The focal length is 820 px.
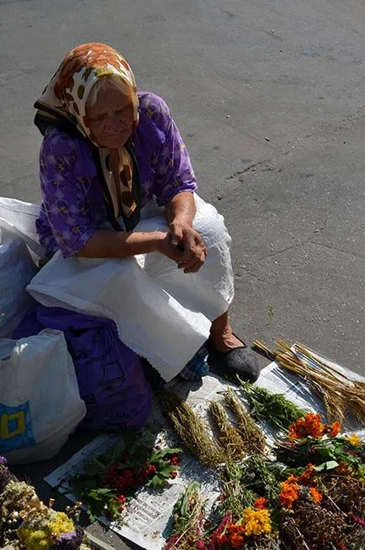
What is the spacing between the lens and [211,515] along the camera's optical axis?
243 cm

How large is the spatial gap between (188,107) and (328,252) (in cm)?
171

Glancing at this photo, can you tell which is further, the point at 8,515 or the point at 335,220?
the point at 335,220

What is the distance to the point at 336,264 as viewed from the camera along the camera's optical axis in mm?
3699

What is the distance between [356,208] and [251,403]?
1637 millimetres

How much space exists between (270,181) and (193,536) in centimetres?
239

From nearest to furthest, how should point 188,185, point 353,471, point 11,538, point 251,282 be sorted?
point 11,538 < point 353,471 < point 188,185 < point 251,282

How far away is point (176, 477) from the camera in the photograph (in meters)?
2.58

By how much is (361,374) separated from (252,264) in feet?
2.70

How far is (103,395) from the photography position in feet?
8.73

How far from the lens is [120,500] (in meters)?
2.45

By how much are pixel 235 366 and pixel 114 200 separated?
762 mm

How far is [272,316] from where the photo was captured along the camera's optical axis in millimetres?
3363

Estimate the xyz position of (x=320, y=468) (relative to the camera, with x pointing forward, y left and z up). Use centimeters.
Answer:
(239, -40, -57)

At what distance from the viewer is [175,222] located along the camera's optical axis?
2746 mm

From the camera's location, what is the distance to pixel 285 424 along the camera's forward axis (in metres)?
2.76

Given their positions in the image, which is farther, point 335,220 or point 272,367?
point 335,220

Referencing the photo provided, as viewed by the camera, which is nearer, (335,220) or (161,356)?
(161,356)

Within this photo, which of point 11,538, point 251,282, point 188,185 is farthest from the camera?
point 251,282

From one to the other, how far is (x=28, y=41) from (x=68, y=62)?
366 centimetres

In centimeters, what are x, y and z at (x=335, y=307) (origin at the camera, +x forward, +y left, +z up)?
(343, -64, -14)

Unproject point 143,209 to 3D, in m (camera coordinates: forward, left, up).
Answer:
(2.92, 0.14, 0.23)

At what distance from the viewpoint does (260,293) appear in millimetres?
3498
